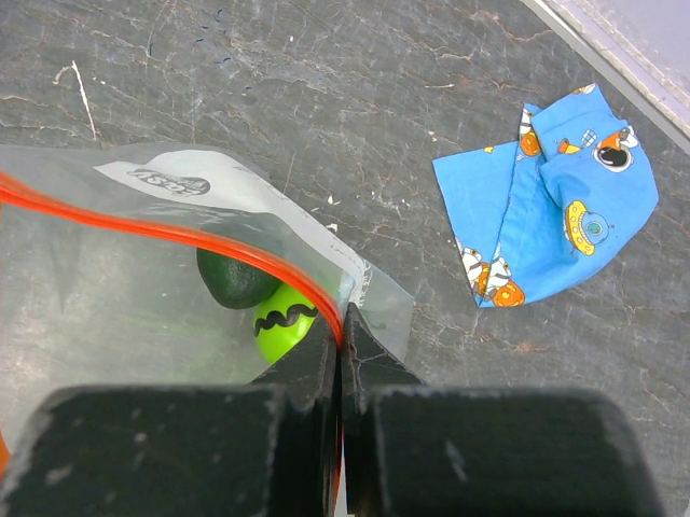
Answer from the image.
**Question:** Report the depth value at the surface at <55, 97>.
**Answer:** 33.5 centimeters

**Question:** Report the depth value at the surface at <418, 373>.
**Answer:** 39.2 centimeters

**Question:** Report the depth value at the surface at <661, 410>.
**Answer:** 46.3 centimeters

**Question:** Report the depth value at the surface at <8, 309>.
**Answer:** 31.1 centimeters

